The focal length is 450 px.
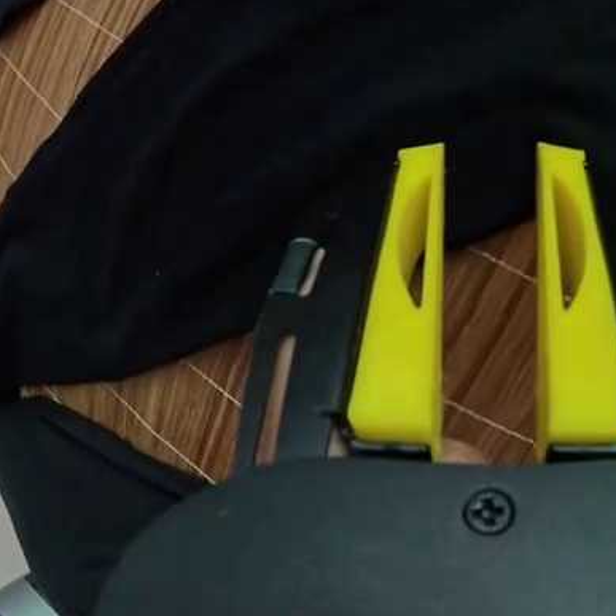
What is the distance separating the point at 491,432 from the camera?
23.3cm

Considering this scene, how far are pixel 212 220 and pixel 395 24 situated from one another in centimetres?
15.1

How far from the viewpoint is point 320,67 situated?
0.717ft

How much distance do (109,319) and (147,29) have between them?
7.84 inches

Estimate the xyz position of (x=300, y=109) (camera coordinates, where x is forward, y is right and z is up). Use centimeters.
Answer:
(22.8, -0.9, 10.3)

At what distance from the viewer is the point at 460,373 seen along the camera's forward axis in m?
0.23

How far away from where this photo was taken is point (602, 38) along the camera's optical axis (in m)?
0.15

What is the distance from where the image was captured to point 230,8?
0.23 meters

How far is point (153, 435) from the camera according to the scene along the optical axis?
36.1 cm

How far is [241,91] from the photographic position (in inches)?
9.45

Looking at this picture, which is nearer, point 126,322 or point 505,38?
point 505,38

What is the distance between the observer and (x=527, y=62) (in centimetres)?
17.1

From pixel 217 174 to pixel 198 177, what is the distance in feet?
0.05

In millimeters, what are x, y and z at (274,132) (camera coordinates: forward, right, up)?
(238, -22, 91)

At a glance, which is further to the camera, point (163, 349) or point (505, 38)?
point (163, 349)

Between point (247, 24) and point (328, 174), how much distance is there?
0.10 meters

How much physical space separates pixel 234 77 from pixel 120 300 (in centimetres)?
17.5

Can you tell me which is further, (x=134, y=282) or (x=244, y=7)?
(x=134, y=282)

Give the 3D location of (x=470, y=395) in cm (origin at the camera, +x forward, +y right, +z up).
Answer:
(23.2, 8.1, -4.9)

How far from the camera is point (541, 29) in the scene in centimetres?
16.3
